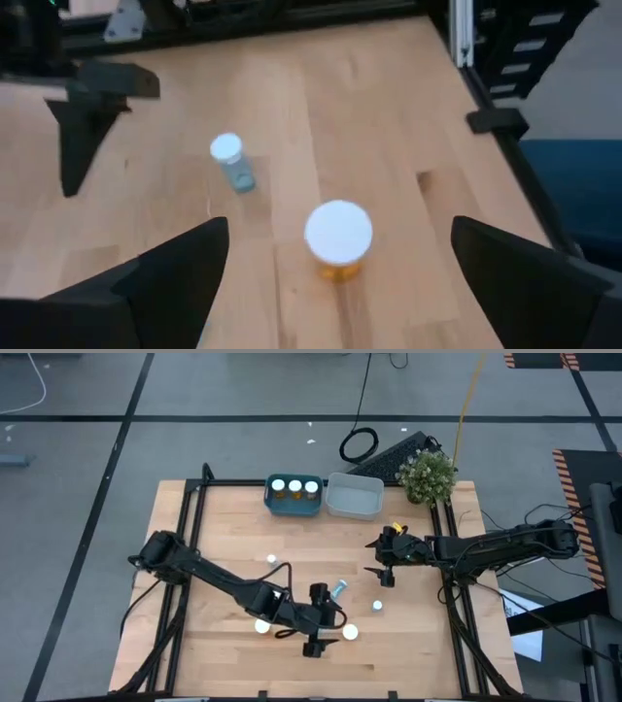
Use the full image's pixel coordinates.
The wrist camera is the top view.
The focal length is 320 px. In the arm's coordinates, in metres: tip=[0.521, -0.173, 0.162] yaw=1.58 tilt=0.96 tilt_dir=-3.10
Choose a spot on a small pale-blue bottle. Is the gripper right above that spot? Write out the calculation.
Small pale-blue bottle: at (232, 161)
Spot straight below the gripper: (337, 321)
Gap right in the picture ≈ -0.082 m
Gap up in the picture ≈ 0.111 m
Picture right, in the arm's axes = (cos(yaw), sin(yaw)) = (cos(1.58), sin(1.58)) = (-0.009, 1.000)
Picture up, in the arm's axes = (-sin(yaw), cos(yaw)) = (-1.000, -0.009)
Move = gap right × picture right + gap up × picture up = -0.082 × (-0.009, 1.000) + 0.111 × (-1.000, -0.009) = (-0.110, -0.083) m
Goal = tip + move = (0.521, -0.173) + (-0.110, -0.083) = (0.411, -0.256) m
Length of the move = √((-0.110)² + (-0.083)²) = 0.138 m
Lined up (within 0.02 m)? 0.138 ≥ 0.02, so no
